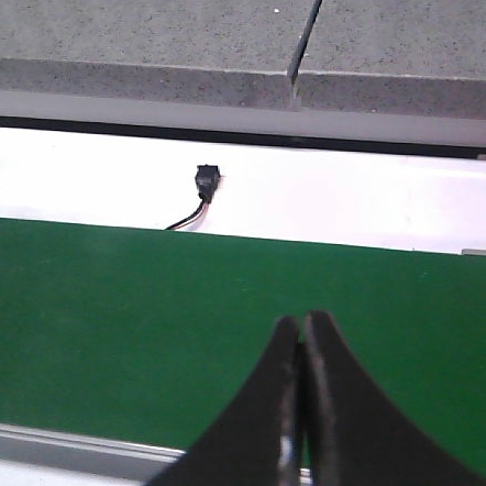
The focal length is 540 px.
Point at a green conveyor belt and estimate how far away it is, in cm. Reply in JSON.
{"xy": [117, 332], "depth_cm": 33.9}
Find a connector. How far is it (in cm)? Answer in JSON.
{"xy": [207, 178], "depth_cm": 50.5}
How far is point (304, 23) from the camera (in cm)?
52.6
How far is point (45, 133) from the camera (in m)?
0.595
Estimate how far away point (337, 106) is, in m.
0.492
